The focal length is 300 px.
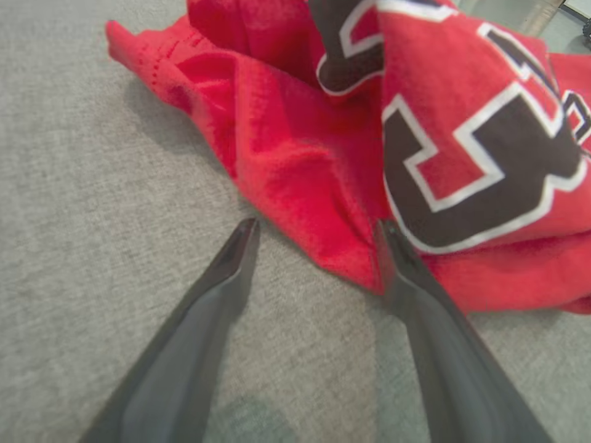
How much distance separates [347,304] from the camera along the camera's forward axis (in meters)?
0.101

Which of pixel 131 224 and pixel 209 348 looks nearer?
pixel 209 348

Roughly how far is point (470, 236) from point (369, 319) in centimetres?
4.3

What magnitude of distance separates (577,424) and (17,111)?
0.794ft

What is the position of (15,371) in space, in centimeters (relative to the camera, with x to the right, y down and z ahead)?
(-6.6, 3.6, 7.1)

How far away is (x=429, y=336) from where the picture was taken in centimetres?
6.8

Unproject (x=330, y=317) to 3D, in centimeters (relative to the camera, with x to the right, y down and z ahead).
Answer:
(1.1, 3.1, 9.8)

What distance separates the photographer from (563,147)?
0.064 metres

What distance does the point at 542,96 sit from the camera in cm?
6.5

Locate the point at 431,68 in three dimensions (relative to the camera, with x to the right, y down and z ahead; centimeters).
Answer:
(3.1, -3.5, 6.5)

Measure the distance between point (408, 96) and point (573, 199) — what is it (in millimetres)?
47

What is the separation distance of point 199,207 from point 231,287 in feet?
0.130

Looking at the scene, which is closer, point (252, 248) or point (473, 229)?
point (473, 229)

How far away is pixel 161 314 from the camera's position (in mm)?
85

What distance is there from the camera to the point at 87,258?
0.291 feet

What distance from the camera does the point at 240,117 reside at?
0.099 meters

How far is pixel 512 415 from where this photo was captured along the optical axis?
5.1 centimetres

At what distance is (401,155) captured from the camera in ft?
0.257

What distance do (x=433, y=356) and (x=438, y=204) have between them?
0.121 ft

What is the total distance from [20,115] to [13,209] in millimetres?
46

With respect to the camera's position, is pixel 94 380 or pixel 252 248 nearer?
pixel 94 380
